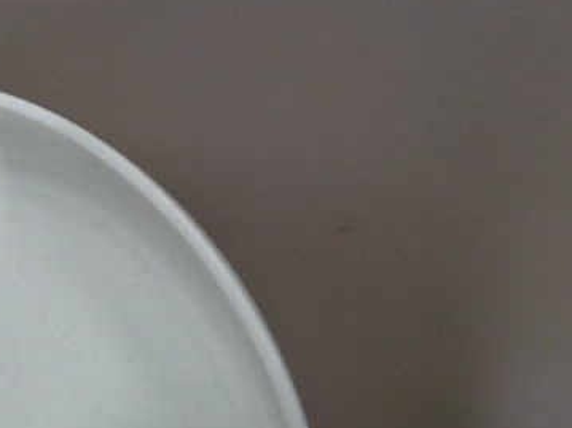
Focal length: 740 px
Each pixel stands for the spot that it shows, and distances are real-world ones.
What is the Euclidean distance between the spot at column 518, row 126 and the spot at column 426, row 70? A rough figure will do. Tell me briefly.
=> That's roughly 1 inch.
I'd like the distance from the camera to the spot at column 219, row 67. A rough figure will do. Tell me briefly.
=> 8 inches or so.
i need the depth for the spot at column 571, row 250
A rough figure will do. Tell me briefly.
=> Close to 8 inches.
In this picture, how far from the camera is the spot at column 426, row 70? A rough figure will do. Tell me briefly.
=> The spot at column 426, row 70 sits about 8 inches away.
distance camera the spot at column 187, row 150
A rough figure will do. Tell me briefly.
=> Close to 8 inches.
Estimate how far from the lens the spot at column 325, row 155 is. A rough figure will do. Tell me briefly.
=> I'd estimate 8 inches.
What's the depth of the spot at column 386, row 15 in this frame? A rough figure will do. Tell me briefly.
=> Roughly 8 inches.
